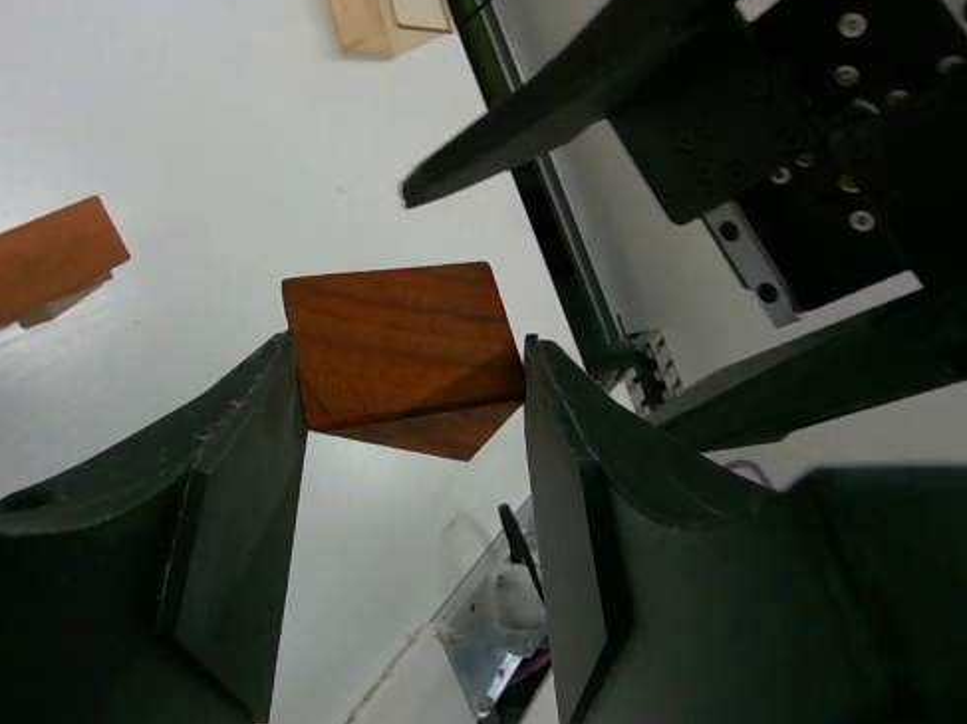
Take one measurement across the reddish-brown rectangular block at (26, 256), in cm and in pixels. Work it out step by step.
Physical size ≈ 3.0 cm
Opposite edges: (15, 228), (46, 303)
Size in pixels = √((46 − 15)² + (303 − 228)²) = 81 px
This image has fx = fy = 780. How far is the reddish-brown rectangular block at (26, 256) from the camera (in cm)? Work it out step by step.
Depth = focal length × physical size ÷ size in pixels = 780 × 3.0 ÷ 81 = 28.9 cm
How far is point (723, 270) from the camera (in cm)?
94.3
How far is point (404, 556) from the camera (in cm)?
56.3
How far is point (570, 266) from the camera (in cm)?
102.8
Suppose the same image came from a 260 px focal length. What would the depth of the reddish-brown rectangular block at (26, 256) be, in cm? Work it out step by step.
Depth = focal length × physical size ÷ size in pixels = 260 × 3.0 ÷ 81 = 9.6 cm
